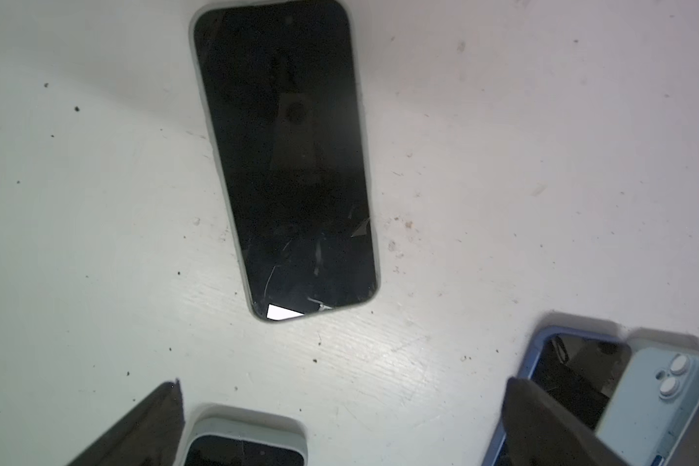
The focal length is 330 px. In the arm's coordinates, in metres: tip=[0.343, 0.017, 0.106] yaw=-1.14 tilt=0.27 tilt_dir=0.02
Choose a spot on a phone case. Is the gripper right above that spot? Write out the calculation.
Phone case: at (667, 377)
Where the gripper would land: (323, 273)
Gap right in the picture: about 0.255 m
Gap up in the picture: about -0.095 m
Picture right, in the arm's axes = (cos(yaw), sin(yaw)) = (cos(-1.14), sin(-1.14)) = (0.418, -0.909)
Picture up, in the arm's axes = (-sin(yaw), cos(yaw)) = (0.909, 0.418)
Move = gap right * picture right + gap up * picture up = 0.255 * (0.418, -0.909) + (-0.095) * (0.909, 0.418) = (0.020, -0.272) m
Goal = tip + move = (0.343, 0.017) + (0.020, -0.272) = (0.363, -0.255) m
Distance to move = sqrt(0.020^2 + (-0.272)^2) = 0.273 m
Lined up (within 0.02 m)? 0.273 >= 0.02, so no
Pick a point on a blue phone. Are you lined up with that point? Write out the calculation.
Blue phone: at (575, 361)
Where the gripper would land: (323, 273)
Gap right in the picture: about 0.167 m
Gap up in the picture: about -0.068 m
Picture right, in the arm's axes = (cos(yaw), sin(yaw)) = (cos(-1.14), sin(-1.14)) = (0.418, -0.909)
Picture up, in the arm's axes = (-sin(yaw), cos(yaw)) = (0.909, 0.418)
Move = gap right * picture right + gap up * picture up = 0.167 * (0.418, -0.909) + (-0.068) * (0.909, 0.418) = (0.008, -0.180) m
Goal = tip + move = (0.343, 0.017) + (0.008, -0.180) = (0.351, -0.163) m
Distance to move = sqrt(0.008^2 + (-0.180)^2) = 0.180 m
Lined up (within 0.02 m)? 0.180 >= 0.02, so no
